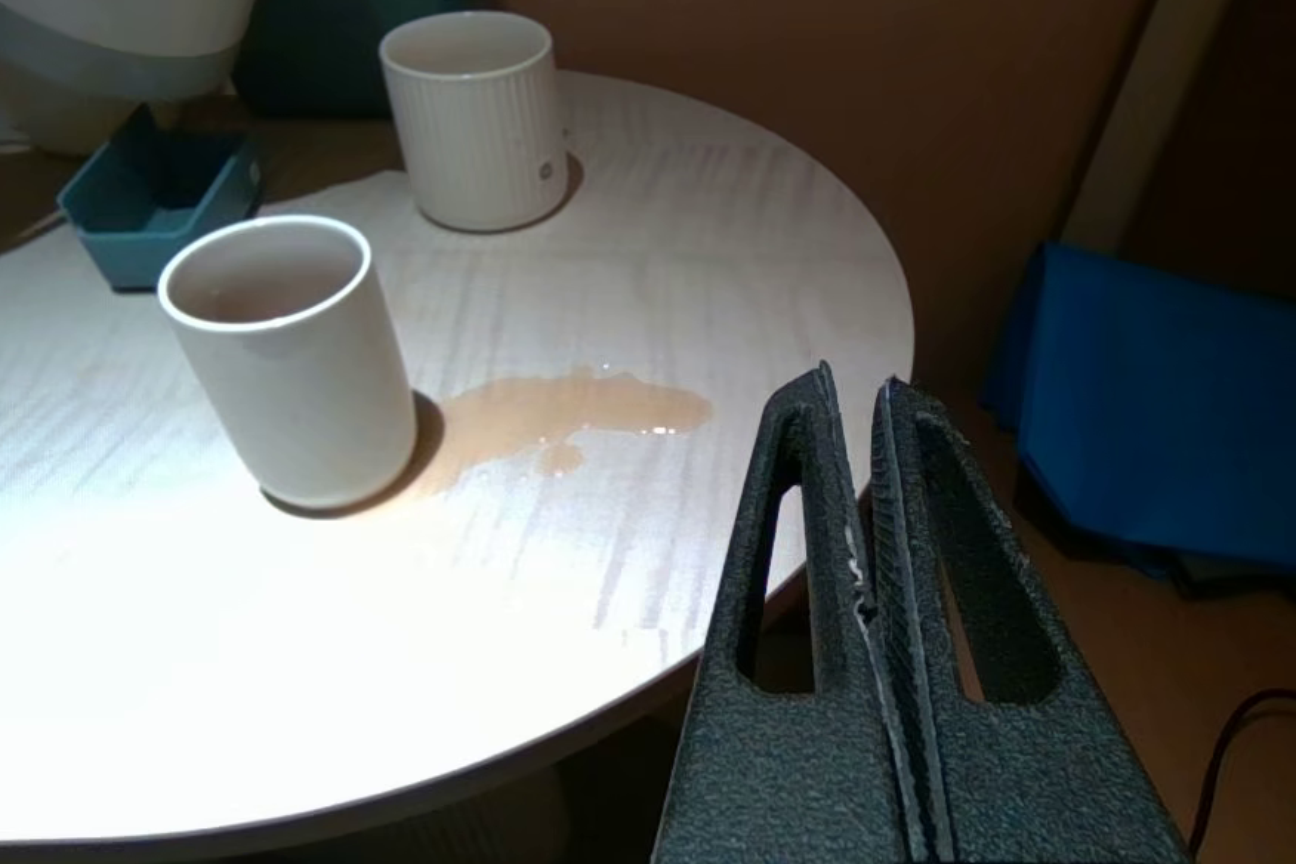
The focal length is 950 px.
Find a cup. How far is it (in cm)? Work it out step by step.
Position in the image: (508, 139)
Edges: (460, 11), (489, 230)
Size in pixels = √((489 - 460)² + (230 - 11)²) = 221 px
Physical size ≈ 12.9 cm
Distance = focal length · physical size / size in pixels = 950 · 12.9 / 221 = 55.5 cm
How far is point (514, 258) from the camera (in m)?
0.53
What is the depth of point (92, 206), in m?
0.48
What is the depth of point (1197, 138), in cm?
76.1
